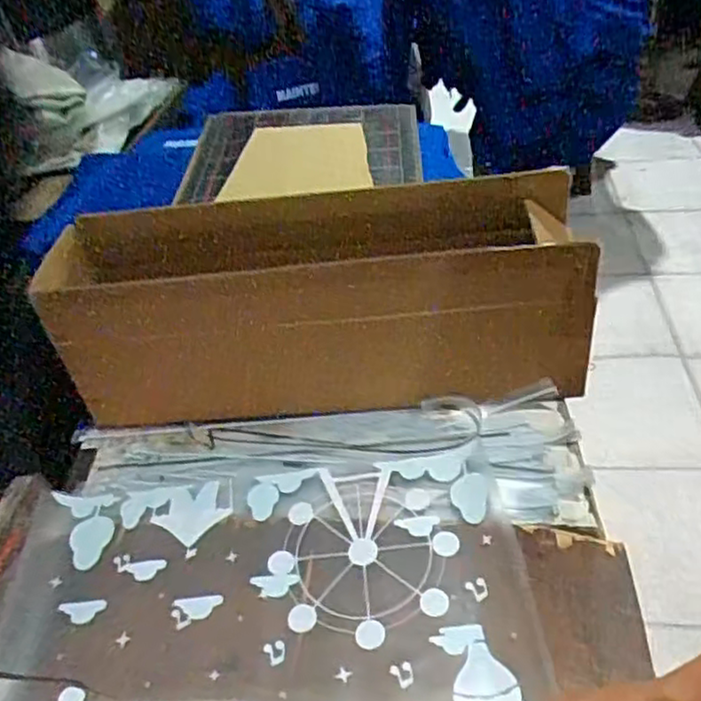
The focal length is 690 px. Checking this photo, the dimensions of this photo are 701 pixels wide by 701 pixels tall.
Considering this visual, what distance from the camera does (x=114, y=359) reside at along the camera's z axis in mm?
812

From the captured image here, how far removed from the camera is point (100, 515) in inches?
30.13

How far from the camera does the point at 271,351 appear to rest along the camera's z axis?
2.683 ft

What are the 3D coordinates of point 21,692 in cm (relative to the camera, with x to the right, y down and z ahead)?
(-29.7, 31.0, 62.4)

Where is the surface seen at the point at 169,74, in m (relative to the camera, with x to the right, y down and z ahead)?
(-0.565, -0.859, 2.149)

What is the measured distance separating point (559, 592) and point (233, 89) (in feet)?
6.474

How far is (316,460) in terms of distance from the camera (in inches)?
31.27

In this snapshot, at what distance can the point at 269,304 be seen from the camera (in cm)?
76.2

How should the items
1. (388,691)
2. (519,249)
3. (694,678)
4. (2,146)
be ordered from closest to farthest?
(694,678)
(388,691)
(519,249)
(2,146)

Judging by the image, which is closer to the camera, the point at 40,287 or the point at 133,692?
the point at 133,692

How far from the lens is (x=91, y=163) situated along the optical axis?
1.830m

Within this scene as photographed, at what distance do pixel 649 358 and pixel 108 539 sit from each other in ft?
5.763

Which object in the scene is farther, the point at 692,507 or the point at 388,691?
the point at 692,507

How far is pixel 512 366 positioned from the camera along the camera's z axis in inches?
32.38

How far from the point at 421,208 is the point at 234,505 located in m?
0.405

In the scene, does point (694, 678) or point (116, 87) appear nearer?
point (694, 678)

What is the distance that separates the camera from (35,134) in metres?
1.820

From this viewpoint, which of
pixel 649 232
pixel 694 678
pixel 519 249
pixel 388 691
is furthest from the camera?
pixel 649 232

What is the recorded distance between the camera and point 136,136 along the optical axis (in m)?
2.093

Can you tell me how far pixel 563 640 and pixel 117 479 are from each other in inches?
20.38

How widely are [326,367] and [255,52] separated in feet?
5.143

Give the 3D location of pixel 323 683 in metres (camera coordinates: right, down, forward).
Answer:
(-0.024, 0.293, 0.607)

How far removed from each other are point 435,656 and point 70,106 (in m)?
1.803
